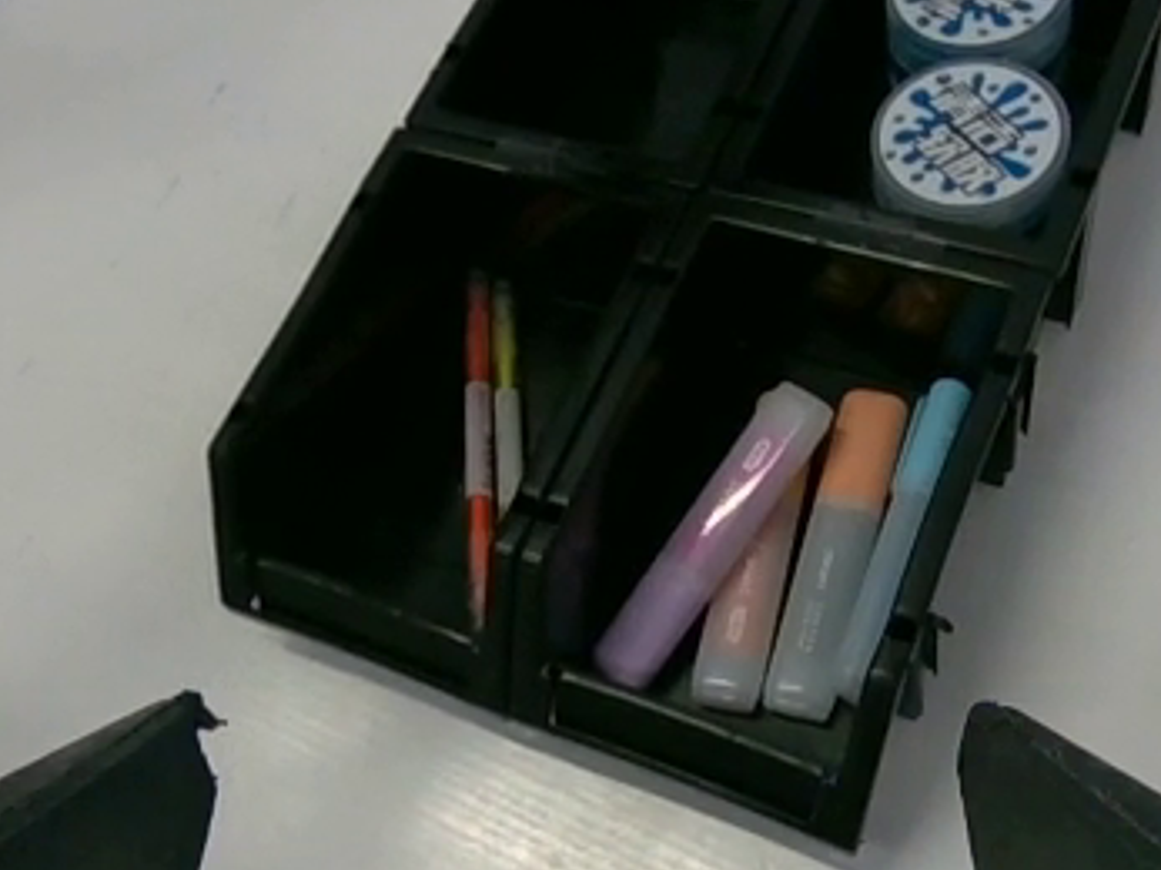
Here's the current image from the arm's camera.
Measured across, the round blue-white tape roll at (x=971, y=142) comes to 0.062 m.
